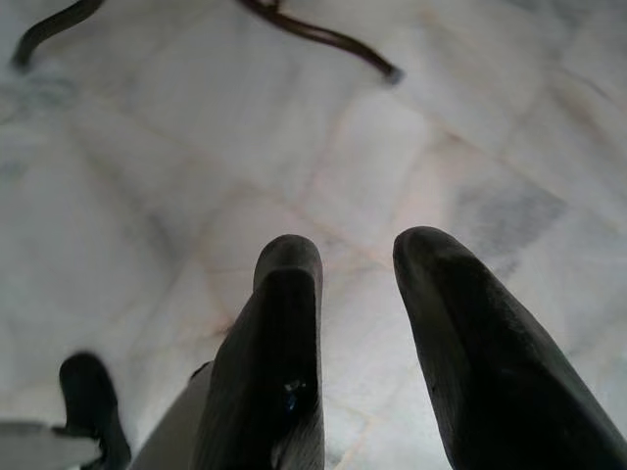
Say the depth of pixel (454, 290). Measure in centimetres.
Maybe 6.7cm.

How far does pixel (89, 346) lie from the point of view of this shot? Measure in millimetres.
Pixel (89, 346) sits about 616mm away.

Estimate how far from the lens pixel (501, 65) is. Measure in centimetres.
Approximately 80.7cm.

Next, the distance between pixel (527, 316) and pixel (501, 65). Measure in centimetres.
I get 89.9cm.

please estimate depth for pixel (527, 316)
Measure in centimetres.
It's about 6.3cm away.

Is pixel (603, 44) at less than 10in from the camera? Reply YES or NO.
NO.

